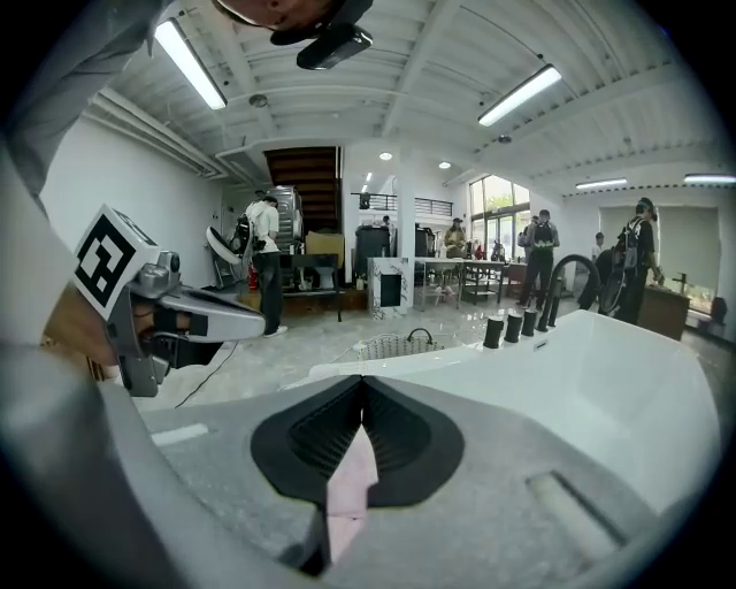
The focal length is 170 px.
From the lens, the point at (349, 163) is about 2.46 m away.
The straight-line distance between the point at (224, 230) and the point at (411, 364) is 4.55 m.
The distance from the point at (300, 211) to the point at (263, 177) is 1.67 m.
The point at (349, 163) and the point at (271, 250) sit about 2.00 m from each other.
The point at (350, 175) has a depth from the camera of 2.51 m.
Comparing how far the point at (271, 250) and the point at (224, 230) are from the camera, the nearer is the point at (271, 250).
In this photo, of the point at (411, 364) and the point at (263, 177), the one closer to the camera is the point at (411, 364).
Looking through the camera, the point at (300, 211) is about 2.77 m away.
